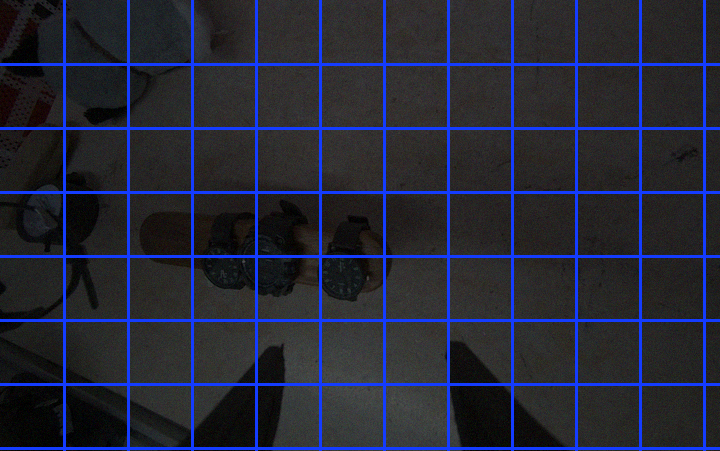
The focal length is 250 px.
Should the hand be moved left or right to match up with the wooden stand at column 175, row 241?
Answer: left
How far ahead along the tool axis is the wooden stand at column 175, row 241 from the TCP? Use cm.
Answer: 14.9 cm
